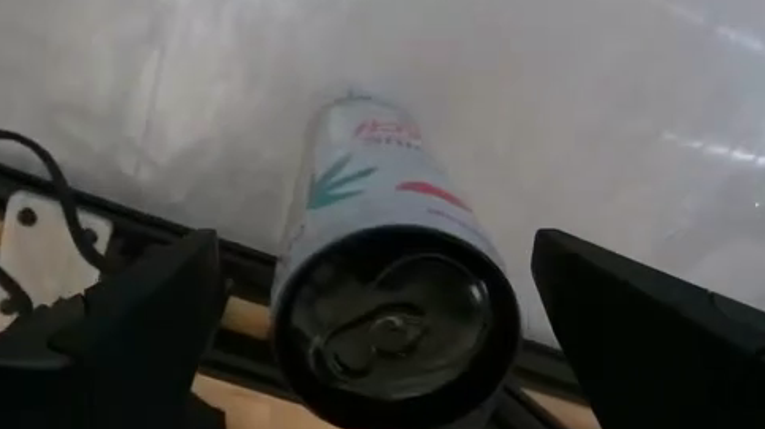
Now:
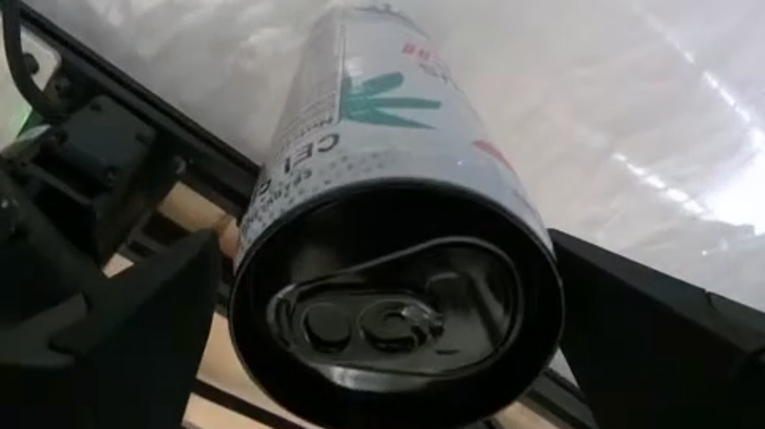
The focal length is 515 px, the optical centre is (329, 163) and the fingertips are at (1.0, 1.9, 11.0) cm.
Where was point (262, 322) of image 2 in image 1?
[307, 372]
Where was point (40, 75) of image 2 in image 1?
[99, 242]
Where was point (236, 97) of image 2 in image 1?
[258, 212]
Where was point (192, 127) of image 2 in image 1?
[231, 247]
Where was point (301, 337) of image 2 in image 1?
[338, 372]
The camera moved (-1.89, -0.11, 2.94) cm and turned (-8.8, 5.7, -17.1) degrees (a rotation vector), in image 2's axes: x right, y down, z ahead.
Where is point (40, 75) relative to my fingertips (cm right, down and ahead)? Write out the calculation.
In image 1: (99, 242)
Lens distortion: small
With the camera's turn undone = (99, 242) rotated by (8.8, -5.7, 17.1) degrees = (33, 83)
Parallax in y = 83 - 75 = 8 px, too small to triangulate
Depth by eye ≈ 19.6 cm
Right of the camera = (x - centre x) * depth / focal length = (40 - 329) * 19.6 / 515 = -11.0 cm
Down from the camera = (y - centre y) * depth / focal length = (75 - 163) * 19.6 / 515 = -3.3 cm
Offset = (right, down, depth) - fingertips = (-11.0, -3.3, 19.6) - (1.0, 1.9, 11.0) = (-12.0, -5.2, 8.6) cm
Between the fingers? no
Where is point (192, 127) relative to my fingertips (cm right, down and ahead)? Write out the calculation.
In image 1: (231, 247)
Lens distortion: small
With the camera's turn undone = (231, 247) rotated by (8.8, -5.7, 17.1) degrees = (169, 129)
Parallax in x = 169 - 192 = -23 px
Pixels from centre = 169 - 329 = -160 px
Depth = (focal length * move right - pixels from centre * move ahead) / parallax = (515 * (-1.89) - (-160) * 2.94) / (-23) = (-973.35 - (-470.4)) / (-23) = -502.95 / (-23) = 21.9 cm
Right of the camera = (x - centre x) * depth / focal length = (192 - 329) * 21.9 / 515 = -5.8 cm
Down from the camera = (y - centre y) * depth / focal length = (127 - 163) * 21.9 / 515 = -1.5 cm
Offset = (right, down, depth) - fingertips = (-5.8, -1.5, 21.9) - (1.0, 1.9, 11.0) = (-6.8, -3.4, 10.9) cm
Between the fingers? no
